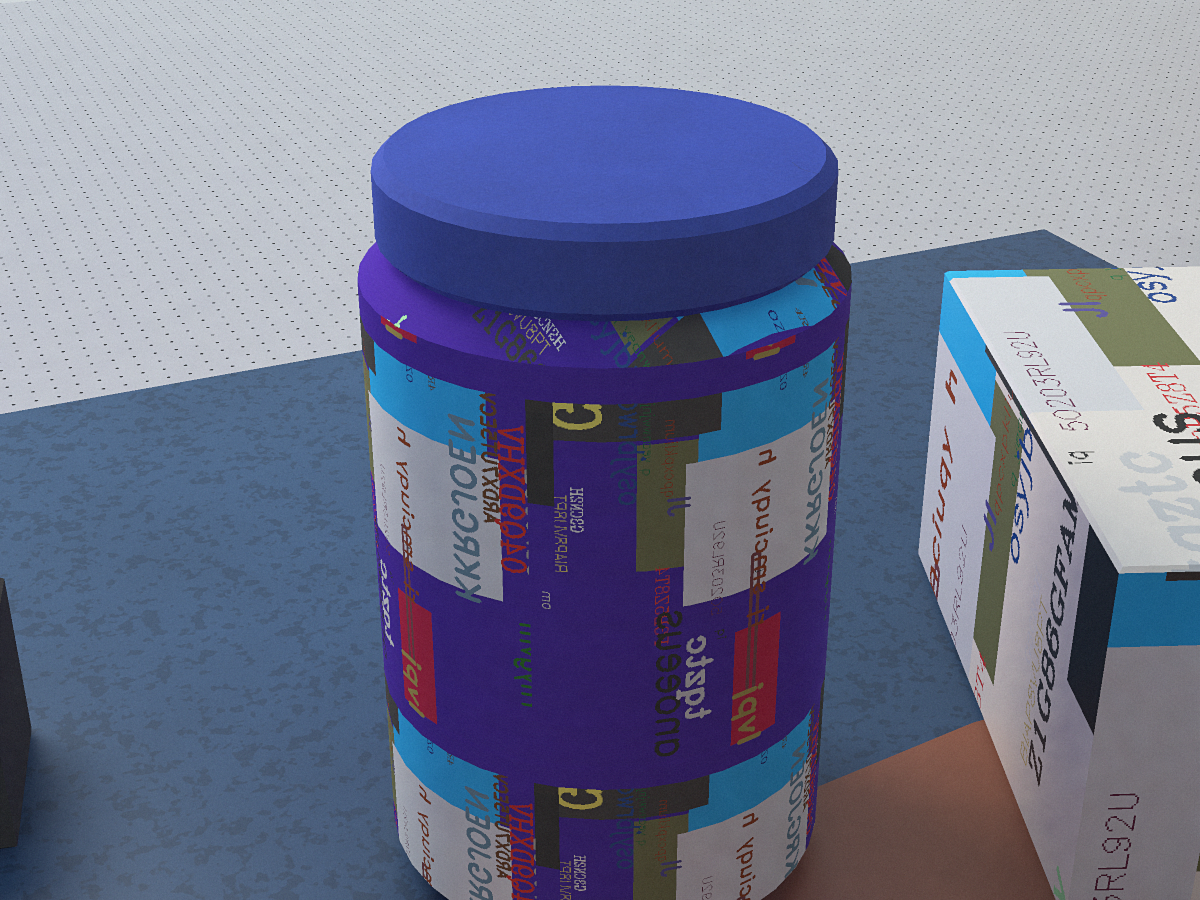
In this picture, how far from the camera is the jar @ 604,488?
approx. 26.4 centimetres

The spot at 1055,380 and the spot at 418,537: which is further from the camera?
the spot at 1055,380

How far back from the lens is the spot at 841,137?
approx. 337.1 centimetres

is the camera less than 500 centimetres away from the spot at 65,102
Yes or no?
yes

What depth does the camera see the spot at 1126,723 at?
approx. 29.7 centimetres

